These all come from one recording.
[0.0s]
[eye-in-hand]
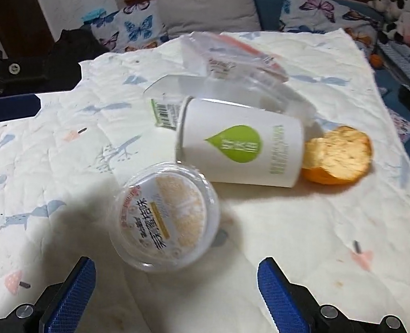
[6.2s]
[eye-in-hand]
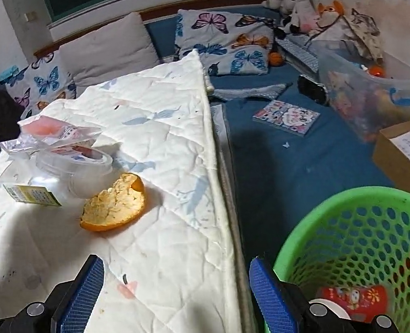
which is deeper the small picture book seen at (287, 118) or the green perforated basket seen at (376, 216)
The small picture book.

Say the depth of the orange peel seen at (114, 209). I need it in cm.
Approximately 22.6 centimeters.

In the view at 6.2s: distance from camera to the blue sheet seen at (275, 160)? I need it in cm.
Approximately 71.1 centimeters.

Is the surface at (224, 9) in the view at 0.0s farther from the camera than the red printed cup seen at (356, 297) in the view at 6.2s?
Yep.

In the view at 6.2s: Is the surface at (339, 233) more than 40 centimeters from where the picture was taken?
Nope.

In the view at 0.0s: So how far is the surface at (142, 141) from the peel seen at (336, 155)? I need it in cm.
Approximately 19.1 centimeters.

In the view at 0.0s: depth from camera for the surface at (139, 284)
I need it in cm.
Approximately 14.5 centimeters.

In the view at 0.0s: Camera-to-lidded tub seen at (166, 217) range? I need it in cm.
Approximately 15.0 centimeters.

